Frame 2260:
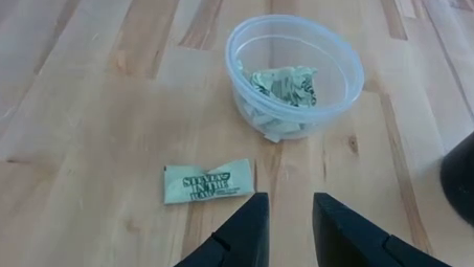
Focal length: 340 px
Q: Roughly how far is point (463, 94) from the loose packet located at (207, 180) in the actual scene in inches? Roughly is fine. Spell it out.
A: Eleven inches.
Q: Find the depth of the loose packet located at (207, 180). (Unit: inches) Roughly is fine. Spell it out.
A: Nine inches.
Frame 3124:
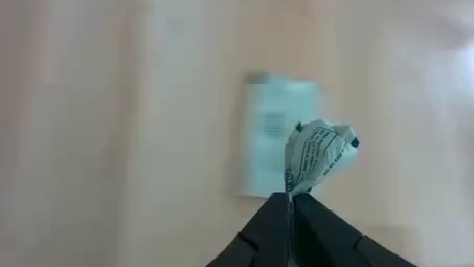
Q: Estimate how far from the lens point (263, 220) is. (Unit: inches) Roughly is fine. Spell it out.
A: Three inches.
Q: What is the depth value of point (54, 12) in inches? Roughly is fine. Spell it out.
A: Six inches.
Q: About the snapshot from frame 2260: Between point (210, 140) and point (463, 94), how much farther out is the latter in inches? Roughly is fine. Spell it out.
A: Three inches.
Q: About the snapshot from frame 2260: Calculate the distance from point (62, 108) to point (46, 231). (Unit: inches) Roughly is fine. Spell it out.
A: Four inches.
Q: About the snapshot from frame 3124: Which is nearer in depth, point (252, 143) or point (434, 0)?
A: Point (252, 143).
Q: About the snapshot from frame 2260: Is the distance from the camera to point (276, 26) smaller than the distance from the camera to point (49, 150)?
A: No.
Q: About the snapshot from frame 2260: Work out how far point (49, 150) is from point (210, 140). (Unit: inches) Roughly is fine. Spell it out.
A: Four inches.
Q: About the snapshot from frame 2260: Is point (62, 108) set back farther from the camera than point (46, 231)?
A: Yes.
